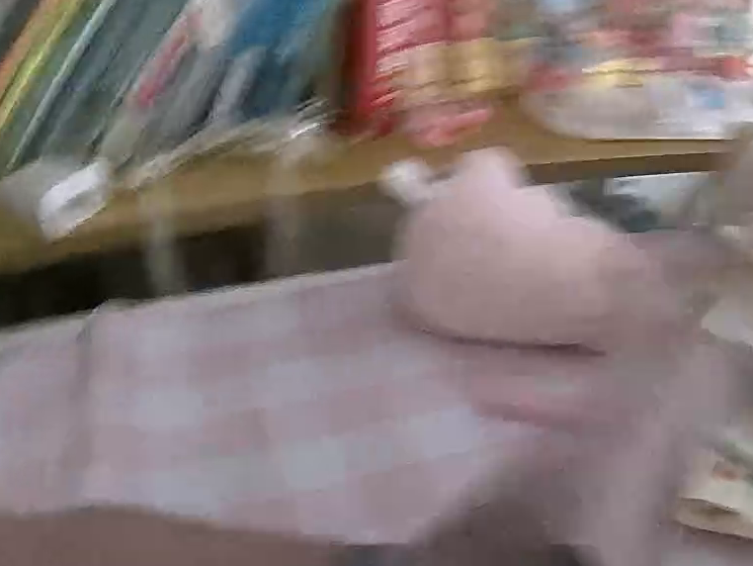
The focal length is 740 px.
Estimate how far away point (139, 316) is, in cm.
34.2
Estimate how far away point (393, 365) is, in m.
0.320
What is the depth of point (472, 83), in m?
0.434
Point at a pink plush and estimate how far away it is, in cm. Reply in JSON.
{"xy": [495, 260], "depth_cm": 31.4}
